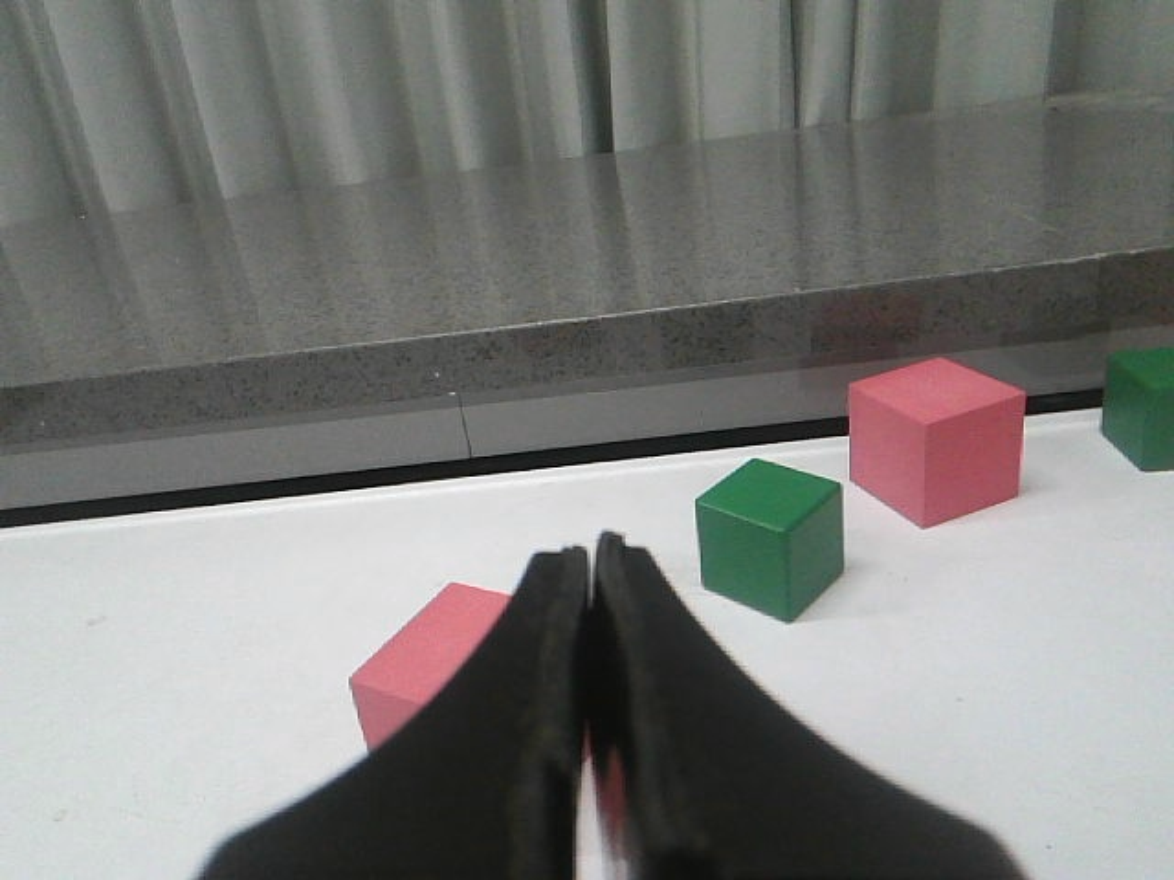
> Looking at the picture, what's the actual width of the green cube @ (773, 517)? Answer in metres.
It measures about 0.072 metres.
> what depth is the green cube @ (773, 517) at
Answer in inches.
15.3 inches from the camera.
